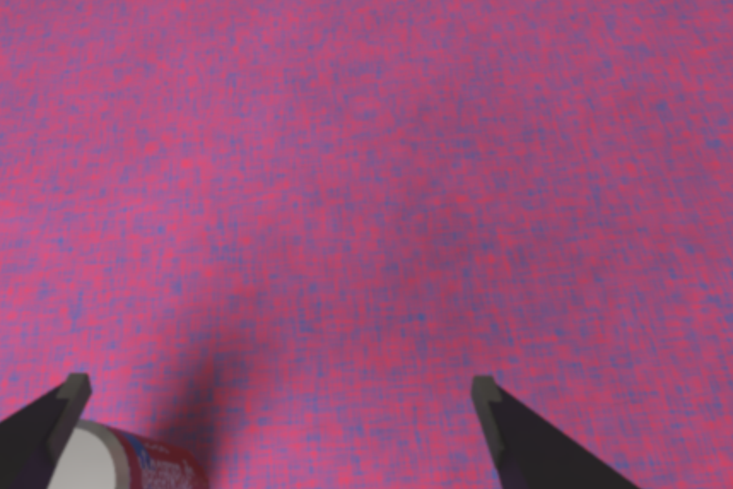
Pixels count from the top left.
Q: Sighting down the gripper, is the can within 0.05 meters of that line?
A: No
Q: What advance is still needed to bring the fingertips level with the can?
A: 0.028 meters
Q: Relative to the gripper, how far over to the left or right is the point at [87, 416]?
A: Left 0.134 meters
